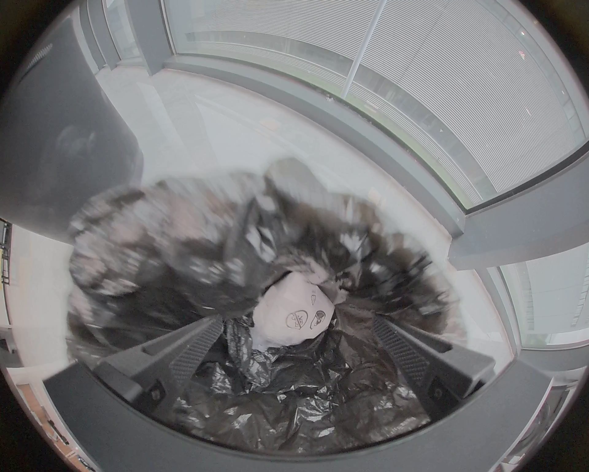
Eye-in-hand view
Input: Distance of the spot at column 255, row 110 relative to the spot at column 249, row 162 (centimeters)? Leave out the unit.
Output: 18.8
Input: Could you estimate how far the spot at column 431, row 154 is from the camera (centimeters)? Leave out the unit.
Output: 32.4
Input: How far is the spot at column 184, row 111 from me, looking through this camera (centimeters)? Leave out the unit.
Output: 33.5
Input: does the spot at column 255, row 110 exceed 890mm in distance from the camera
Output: no
